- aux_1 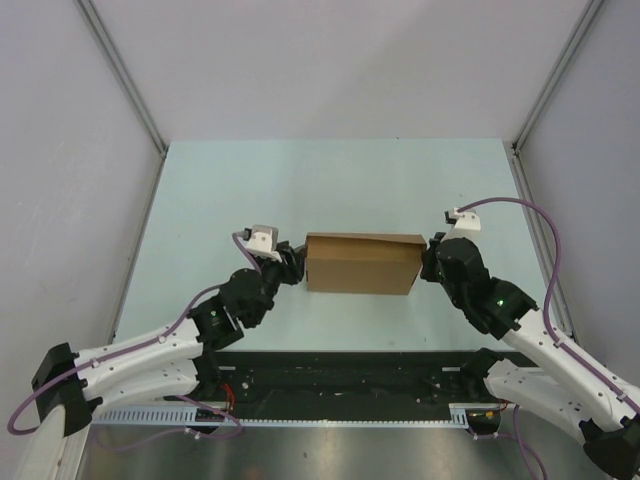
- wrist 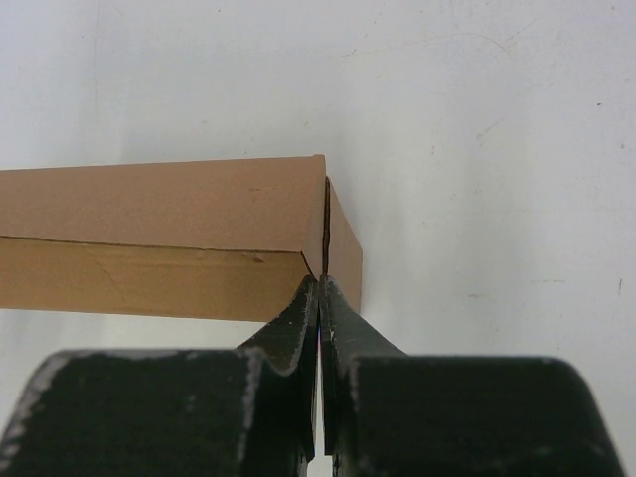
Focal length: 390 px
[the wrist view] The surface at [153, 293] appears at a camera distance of 18.4 cm.
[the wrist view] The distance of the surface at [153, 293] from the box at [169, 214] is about 4.1 cm.
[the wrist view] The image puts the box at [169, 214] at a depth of 17.3 cm.
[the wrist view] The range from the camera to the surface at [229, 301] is 17.7 cm.
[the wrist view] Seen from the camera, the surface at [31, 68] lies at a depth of 45.9 cm.
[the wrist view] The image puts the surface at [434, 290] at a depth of 31.9 cm.
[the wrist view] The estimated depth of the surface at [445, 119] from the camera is 34.0 cm.
